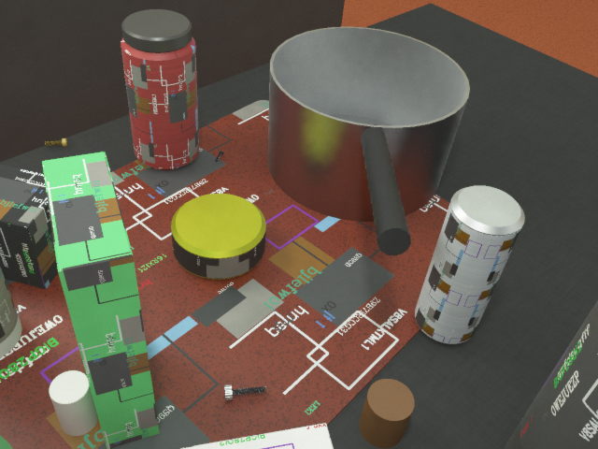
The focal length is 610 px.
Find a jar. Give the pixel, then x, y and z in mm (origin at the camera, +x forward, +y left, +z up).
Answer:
[161,87], at (574, 130, 130)

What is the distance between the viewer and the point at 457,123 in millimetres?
586

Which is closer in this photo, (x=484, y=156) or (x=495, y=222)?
(x=495, y=222)

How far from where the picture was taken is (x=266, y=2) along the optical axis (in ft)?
3.47

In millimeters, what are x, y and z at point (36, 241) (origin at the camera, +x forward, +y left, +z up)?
(485, 210, -14)

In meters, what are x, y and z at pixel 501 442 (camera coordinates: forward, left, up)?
(0.448, -0.149, -0.161)

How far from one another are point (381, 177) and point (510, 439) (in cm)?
21.0

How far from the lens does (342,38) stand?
68.3 centimetres

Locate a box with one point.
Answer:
(102, 294)

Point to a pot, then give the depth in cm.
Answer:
[367, 94], 73.0 cm

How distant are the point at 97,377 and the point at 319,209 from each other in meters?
0.31

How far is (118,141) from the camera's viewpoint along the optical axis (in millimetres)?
681

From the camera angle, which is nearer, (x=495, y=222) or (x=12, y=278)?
(x=495, y=222)

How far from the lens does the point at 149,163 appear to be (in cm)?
63.7

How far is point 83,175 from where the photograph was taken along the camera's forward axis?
0.35m

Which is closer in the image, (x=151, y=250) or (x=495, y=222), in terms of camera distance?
(x=495, y=222)

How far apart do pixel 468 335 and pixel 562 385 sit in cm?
14.7

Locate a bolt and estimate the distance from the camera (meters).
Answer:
(243, 391), 0.452 meters

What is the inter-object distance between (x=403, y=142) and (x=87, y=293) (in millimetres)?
330

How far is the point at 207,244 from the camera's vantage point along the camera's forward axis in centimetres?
52.2

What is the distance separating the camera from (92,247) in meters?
0.31
